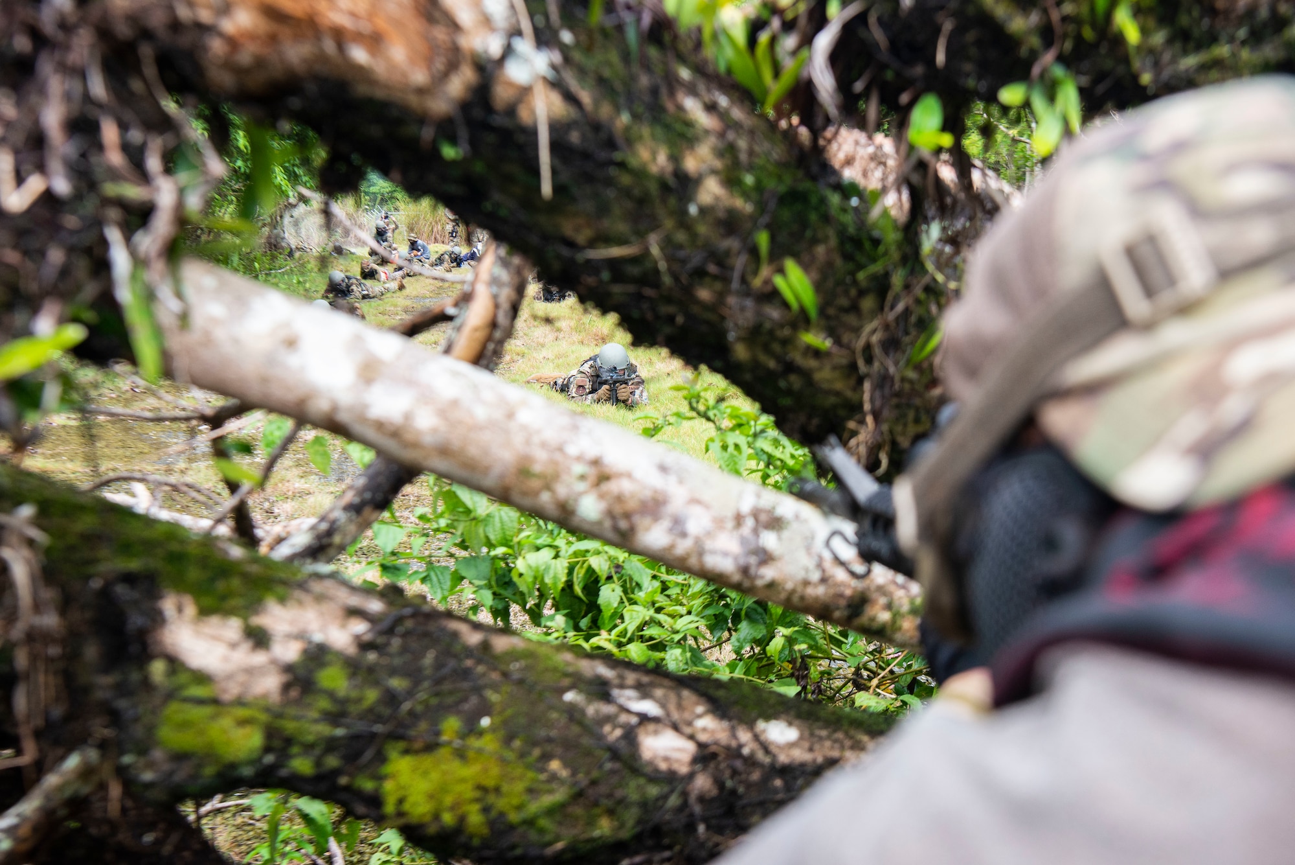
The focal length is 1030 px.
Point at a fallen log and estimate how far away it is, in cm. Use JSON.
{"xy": [524, 451], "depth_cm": 90.5}
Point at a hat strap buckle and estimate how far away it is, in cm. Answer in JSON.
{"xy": [1158, 265], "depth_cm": 49.2}
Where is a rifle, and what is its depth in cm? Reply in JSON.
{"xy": [857, 505], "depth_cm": 93.7}
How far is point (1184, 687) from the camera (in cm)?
44.3
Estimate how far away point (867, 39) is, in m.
0.912
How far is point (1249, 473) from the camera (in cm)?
46.0
